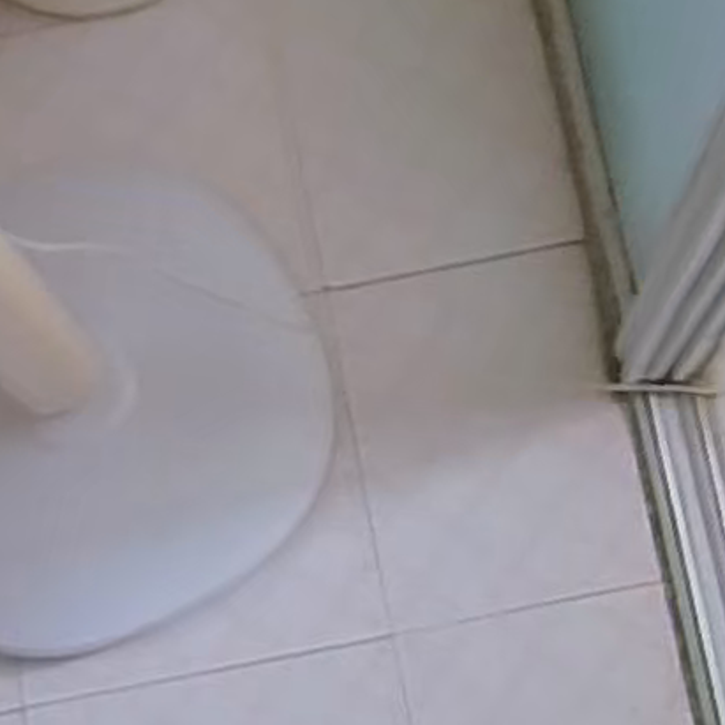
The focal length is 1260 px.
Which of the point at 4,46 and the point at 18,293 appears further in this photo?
the point at 4,46

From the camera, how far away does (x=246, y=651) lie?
1.00 meters

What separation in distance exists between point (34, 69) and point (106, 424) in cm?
35.5

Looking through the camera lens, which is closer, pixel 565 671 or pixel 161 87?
pixel 565 671

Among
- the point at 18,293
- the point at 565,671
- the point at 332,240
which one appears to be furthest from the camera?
the point at 332,240

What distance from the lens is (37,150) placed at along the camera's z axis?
1126mm

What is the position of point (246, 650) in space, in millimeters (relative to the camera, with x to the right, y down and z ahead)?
(-94, 232, 1001)

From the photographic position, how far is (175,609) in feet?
3.27

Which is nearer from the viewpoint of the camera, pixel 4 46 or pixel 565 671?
pixel 565 671

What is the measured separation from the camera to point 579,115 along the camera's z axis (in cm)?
111.3

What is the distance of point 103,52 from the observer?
116.1 cm

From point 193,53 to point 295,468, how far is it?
0.40 meters

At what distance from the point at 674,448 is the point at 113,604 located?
467 mm

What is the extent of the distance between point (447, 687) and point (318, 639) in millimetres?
110

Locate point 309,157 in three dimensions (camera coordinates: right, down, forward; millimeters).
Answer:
(-47, -181, 1137)

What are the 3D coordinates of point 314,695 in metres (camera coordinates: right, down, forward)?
(-0.038, 0.266, 0.986)

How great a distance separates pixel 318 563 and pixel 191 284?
0.26m

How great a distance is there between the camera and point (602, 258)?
1.07 meters

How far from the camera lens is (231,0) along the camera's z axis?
3.850 feet

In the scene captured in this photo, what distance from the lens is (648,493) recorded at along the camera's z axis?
3.289ft

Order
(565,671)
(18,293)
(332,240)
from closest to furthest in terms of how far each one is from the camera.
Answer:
1. (18,293)
2. (565,671)
3. (332,240)

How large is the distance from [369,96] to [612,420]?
0.37m

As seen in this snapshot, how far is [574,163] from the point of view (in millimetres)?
1099
